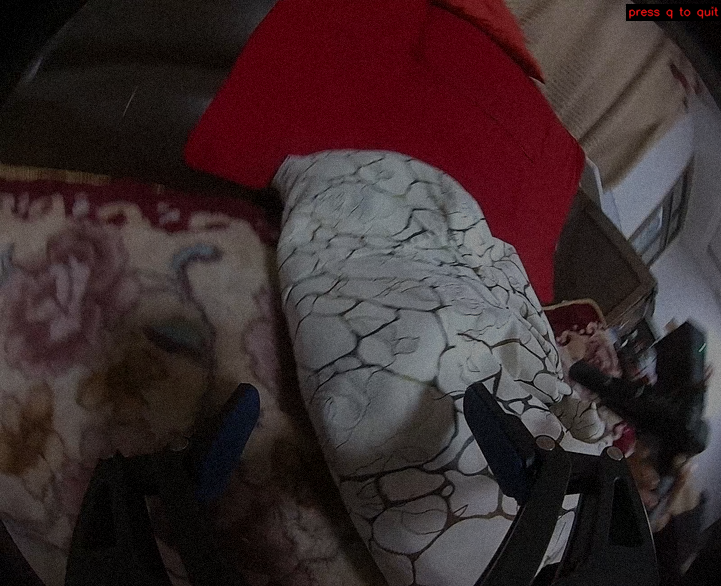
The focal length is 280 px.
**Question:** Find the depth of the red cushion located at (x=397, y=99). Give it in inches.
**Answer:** Maybe 12.7 in.

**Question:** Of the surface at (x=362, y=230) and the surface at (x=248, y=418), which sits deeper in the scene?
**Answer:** The surface at (x=362, y=230).

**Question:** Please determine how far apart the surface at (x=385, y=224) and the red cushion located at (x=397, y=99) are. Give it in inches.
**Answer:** Estimated: 10.4 in.

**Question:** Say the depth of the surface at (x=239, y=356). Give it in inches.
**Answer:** The camera is 5.9 in from the surface at (x=239, y=356).

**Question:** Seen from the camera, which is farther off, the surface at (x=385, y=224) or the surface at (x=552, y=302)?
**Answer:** The surface at (x=552, y=302), I'd say.

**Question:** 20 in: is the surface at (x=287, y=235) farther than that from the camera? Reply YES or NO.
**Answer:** NO

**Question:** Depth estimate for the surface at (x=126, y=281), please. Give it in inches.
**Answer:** It's 5.5 in away.

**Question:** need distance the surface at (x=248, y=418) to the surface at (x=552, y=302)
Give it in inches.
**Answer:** Around 34.9 in.

